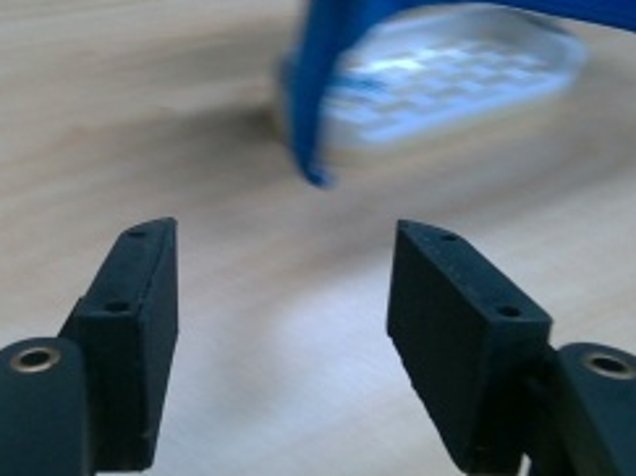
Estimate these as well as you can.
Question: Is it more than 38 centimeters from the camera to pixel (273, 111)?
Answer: No

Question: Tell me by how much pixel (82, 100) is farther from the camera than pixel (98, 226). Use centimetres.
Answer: 4.9 centimeters

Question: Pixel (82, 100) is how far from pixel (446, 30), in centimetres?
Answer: 19.6 centimeters

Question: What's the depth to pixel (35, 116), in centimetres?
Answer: 24.3 centimeters

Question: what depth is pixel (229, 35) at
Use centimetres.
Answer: 31.7 centimeters

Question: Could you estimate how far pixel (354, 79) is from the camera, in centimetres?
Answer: 28.3 centimeters

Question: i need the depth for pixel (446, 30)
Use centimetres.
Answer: 31.9 centimeters

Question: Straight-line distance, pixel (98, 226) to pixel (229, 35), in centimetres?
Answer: 15.9 centimeters

